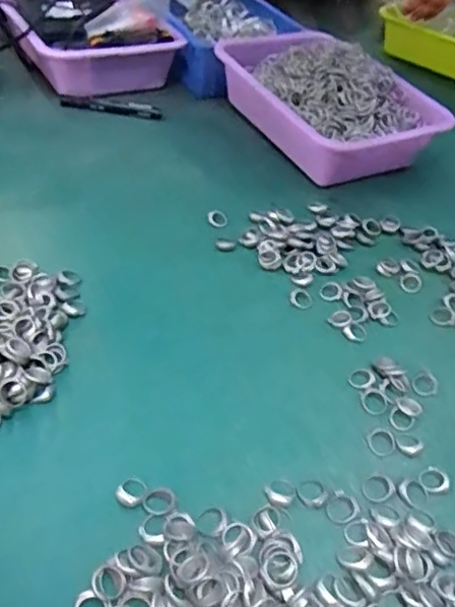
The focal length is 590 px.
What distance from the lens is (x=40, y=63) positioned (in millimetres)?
848

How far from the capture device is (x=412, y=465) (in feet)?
1.571

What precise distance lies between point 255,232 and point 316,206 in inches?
4.03

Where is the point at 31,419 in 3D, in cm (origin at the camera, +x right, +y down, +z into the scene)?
(-15.5, 9.3, 46.7)

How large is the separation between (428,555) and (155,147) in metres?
0.609

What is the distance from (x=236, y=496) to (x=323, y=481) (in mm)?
70

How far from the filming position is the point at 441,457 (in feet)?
1.607

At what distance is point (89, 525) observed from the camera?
408mm

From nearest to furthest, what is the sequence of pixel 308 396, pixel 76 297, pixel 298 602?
pixel 298 602
pixel 308 396
pixel 76 297

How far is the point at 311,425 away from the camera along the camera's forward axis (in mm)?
497

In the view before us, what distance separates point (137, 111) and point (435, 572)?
0.715 m

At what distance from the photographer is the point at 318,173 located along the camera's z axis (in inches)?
29.59

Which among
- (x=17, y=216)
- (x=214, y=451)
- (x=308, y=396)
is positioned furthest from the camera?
(x=17, y=216)

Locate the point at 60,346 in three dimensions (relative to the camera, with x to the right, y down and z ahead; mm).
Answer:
(-146, 38, 515)

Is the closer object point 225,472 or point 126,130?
point 225,472

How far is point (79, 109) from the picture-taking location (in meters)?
0.858

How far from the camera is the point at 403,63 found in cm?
113.6

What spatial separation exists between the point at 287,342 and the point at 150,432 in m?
0.166

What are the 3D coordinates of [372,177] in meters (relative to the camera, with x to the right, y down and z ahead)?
(0.193, -0.169, 0.802)

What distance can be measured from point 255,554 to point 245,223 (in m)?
0.396

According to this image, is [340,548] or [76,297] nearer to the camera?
[340,548]

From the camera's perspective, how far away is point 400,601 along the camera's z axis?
0.391 m

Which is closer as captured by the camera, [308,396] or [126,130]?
[308,396]
